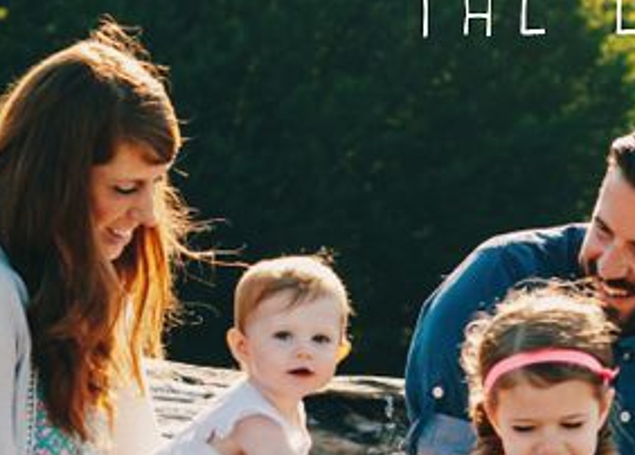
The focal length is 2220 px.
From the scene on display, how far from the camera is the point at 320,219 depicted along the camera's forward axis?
39.7 feet

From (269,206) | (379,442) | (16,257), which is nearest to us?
(16,257)

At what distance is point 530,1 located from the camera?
40.5ft

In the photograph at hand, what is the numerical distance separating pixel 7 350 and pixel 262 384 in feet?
2.12

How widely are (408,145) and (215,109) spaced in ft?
3.71

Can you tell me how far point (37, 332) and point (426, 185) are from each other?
8.06 meters

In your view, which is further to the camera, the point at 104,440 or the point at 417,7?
the point at 417,7

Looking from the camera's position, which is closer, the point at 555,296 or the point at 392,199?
the point at 555,296

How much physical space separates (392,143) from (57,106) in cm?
800

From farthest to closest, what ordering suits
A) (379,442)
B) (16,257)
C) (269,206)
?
(269,206) > (379,442) > (16,257)

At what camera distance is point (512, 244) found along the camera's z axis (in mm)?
5160

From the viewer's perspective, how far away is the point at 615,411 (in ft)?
16.6

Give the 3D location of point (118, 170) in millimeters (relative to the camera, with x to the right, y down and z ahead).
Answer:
(-395, -114, 4429)

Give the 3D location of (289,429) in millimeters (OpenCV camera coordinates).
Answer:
(-59, 424, 4666)

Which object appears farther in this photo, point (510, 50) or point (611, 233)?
point (510, 50)

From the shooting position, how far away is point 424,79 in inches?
487

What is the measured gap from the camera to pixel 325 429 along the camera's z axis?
5.99 meters

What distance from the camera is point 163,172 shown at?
14.9 feet

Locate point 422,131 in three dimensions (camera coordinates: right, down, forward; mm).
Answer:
(578, -528, 12267)

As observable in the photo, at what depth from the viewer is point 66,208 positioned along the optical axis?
4359 millimetres

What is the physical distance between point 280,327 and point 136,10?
8.10m

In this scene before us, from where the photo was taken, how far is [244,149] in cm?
1224

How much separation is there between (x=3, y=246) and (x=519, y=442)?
1088 mm
